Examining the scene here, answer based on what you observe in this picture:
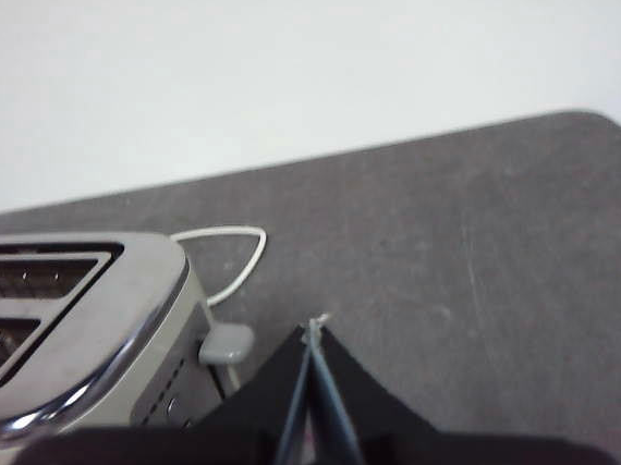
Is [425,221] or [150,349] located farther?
[425,221]

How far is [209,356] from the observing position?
28.0 cm

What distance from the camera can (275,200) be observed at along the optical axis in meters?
0.71

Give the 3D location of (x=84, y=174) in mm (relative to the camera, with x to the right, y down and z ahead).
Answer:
(-378, -97, 834)

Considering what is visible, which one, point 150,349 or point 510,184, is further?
point 510,184

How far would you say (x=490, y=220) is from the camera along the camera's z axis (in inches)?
22.36

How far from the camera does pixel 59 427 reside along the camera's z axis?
20.6 cm

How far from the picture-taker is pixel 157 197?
79.4cm

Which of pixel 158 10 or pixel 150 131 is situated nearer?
pixel 158 10

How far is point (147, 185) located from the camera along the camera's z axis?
84.1 cm

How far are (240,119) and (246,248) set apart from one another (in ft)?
0.87

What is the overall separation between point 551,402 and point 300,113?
562mm

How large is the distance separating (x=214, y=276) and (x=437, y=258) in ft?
0.84

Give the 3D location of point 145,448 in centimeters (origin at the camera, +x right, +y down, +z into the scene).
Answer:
(-1.8, 2.4, 5.5)

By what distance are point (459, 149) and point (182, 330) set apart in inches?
22.78

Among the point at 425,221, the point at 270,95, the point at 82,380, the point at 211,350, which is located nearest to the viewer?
the point at 82,380

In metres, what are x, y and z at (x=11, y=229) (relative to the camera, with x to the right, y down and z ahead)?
(-0.474, -0.005, 0.791)

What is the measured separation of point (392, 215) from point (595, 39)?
0.41 metres

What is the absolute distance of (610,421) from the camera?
34.0cm

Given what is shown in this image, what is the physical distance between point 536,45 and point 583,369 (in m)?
0.53

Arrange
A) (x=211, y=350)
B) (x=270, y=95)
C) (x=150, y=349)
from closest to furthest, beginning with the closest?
(x=150, y=349)
(x=211, y=350)
(x=270, y=95)

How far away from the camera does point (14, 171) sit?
0.83 m

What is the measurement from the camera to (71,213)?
0.80 metres
